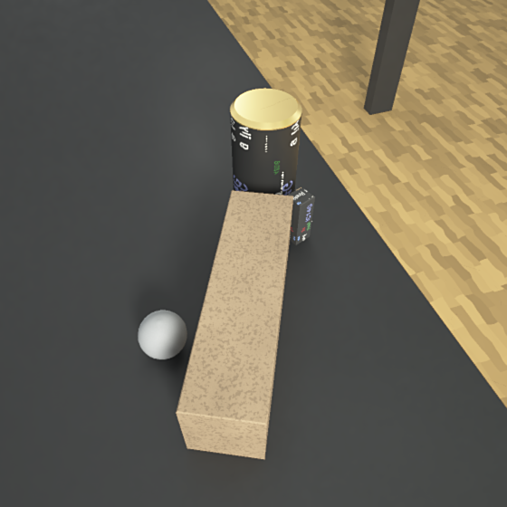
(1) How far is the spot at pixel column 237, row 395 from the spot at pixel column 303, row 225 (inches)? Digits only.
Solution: 8
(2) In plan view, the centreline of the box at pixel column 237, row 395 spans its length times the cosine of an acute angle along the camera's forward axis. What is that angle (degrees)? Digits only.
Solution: 8
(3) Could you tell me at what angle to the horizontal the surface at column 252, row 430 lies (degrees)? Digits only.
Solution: 90
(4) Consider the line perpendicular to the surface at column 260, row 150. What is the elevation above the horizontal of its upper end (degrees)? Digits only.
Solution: 0
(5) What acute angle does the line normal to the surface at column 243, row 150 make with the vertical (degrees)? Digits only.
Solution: 90
